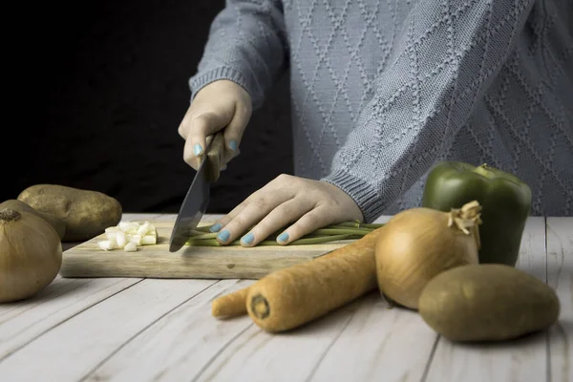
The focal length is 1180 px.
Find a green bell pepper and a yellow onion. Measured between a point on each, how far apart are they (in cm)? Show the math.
Green bell pepper: pixel (492, 201), depth ~ 107.7 cm
Yellow onion: pixel (424, 248), depth ~ 98.1 cm
Difference in the image plane ~ 8.3 cm
Depth difference = 107.7 - 98.1 = 9.6 cm
Straight-line distance = sqrt(difference in the image plane**2 + depth difference**2) = sqrt(8.3**2 + 9.6**2) = 12.7 cm
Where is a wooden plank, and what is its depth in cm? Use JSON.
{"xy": [186, 260], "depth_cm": 115.3}
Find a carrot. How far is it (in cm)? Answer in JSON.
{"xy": [313, 286], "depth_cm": 100.1}
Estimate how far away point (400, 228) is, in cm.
100.0
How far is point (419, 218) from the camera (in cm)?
99.6
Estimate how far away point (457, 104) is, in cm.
129.1
